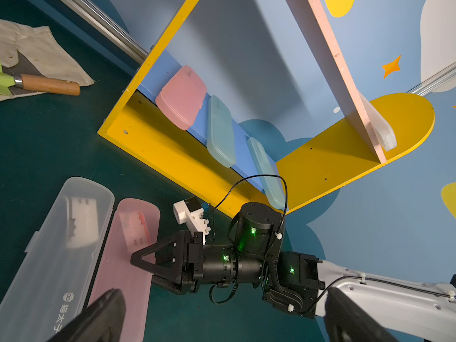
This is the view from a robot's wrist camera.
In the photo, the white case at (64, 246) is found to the left of the gripper.
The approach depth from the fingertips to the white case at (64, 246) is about 5.5 in.
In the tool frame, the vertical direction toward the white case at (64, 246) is down.
